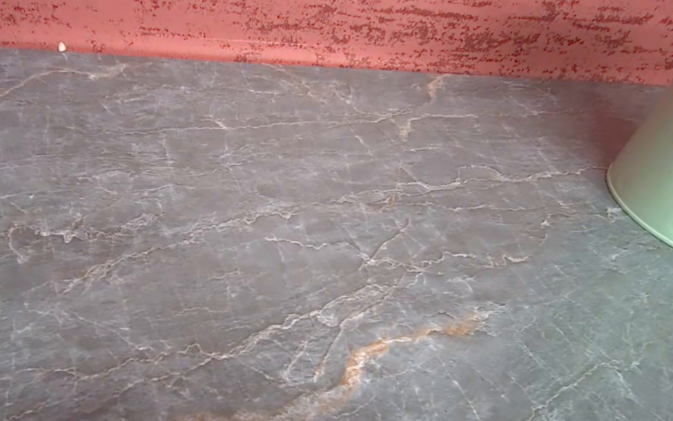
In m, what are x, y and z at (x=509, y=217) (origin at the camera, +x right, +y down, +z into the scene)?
(0.102, 0.005, 0.322)

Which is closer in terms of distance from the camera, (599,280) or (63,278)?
(63,278)

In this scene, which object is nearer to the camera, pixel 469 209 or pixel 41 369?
pixel 41 369

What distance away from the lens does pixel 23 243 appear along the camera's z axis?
0.714 ft

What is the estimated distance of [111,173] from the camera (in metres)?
0.269

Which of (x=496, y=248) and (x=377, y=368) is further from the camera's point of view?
(x=496, y=248)

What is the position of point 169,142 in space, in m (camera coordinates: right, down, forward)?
(-0.114, -0.044, 0.303)

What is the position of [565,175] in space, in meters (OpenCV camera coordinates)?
(0.151, -0.022, 0.368)

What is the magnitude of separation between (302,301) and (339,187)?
9.1cm

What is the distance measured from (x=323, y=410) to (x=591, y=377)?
0.131 m

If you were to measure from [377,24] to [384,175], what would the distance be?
0.592ft

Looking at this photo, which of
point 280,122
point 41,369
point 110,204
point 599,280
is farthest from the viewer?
point 280,122

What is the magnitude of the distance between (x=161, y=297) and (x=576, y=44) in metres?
0.450

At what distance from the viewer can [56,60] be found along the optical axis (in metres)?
0.343

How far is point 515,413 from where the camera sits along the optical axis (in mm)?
225

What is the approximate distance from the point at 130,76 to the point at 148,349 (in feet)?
0.770

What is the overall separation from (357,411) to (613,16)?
0.438 m

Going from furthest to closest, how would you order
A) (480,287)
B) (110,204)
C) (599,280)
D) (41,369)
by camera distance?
(599,280), (480,287), (110,204), (41,369)

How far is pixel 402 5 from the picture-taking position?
17.31 inches

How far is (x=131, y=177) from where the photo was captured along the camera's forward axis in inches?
10.67

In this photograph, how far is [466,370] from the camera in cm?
23.4

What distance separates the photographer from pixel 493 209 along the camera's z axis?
325 millimetres

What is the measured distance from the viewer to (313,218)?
11.12 inches
